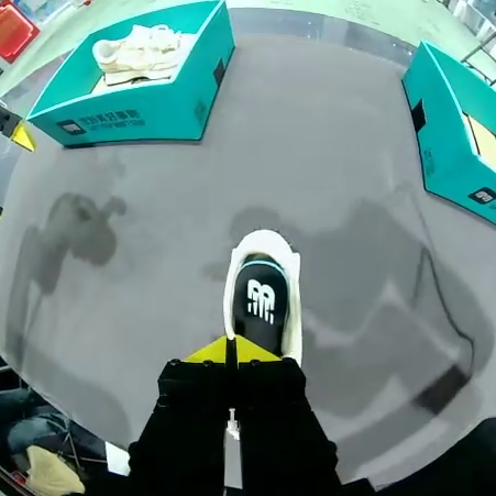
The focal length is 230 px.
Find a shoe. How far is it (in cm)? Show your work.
Location: (262, 288)
Opposite edges: (223, 297), (299, 297)
Apparent span = 299 - 223 = 76 px
True span ~ 8.0 cm
Distance from the camera = focal length * true span / apparent span = 230 * 8.0 / 76 = 24.2 cm
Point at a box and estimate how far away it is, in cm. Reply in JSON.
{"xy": [168, 109], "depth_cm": 27.8}
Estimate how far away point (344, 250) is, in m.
0.30
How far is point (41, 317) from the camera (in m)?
0.37
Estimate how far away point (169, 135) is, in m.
0.35
